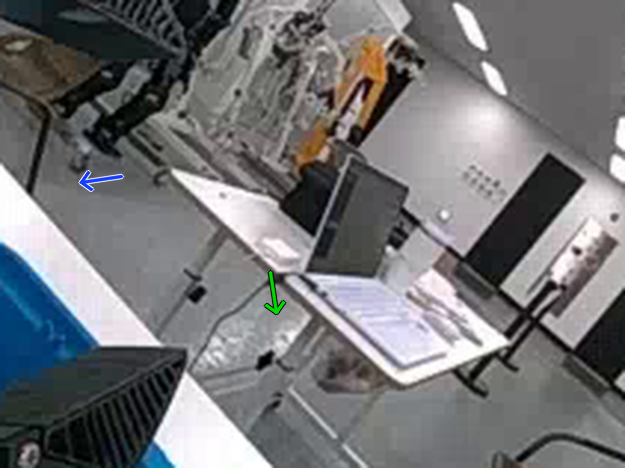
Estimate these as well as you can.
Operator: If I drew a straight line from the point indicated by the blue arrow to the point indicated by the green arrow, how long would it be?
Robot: About 1.10 m, straight-line.
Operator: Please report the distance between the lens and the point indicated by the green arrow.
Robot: About 3.33 m.
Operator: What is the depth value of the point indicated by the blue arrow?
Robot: Estimated at 3.01 m.
